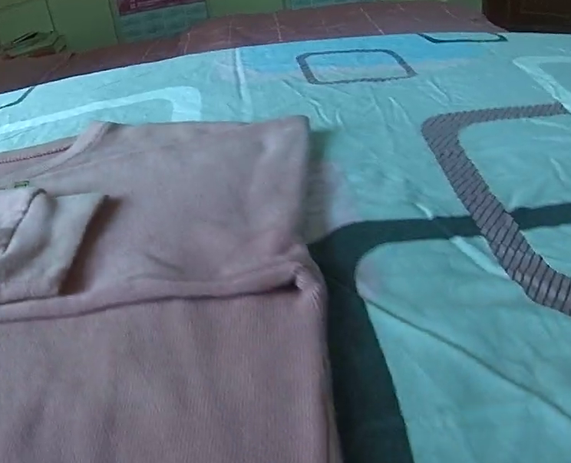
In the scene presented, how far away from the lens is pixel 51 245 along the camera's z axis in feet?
1.018

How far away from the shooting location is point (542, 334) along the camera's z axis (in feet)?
0.782

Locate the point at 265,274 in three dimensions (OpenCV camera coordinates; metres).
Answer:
(-0.009, 0.021, 0.275)

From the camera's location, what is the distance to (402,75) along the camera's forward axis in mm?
534

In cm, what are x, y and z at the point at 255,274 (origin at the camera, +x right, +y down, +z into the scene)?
(-1.4, 2.1, 27.6)

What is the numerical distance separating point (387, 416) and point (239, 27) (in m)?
1.734

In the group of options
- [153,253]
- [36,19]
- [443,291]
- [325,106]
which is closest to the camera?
[443,291]

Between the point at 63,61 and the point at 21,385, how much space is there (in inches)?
76.83

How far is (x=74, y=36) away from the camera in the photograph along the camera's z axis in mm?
2453

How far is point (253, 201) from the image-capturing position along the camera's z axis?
13.27 inches

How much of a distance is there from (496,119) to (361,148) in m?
0.124

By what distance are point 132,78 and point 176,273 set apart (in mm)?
386

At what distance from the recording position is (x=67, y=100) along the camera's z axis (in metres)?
0.576

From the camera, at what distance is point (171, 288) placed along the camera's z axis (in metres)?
0.278

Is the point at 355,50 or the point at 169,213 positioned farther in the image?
the point at 355,50

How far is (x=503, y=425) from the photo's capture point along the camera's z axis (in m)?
0.198

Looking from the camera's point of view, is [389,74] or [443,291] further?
[389,74]

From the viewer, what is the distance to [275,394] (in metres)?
0.213

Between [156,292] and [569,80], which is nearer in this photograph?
[156,292]

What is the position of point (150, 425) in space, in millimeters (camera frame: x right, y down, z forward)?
(-51, 73, 206)

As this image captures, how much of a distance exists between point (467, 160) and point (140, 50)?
5.639 feet

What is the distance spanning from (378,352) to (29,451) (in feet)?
0.493

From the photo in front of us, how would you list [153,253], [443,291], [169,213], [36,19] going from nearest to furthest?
[443,291]
[153,253]
[169,213]
[36,19]
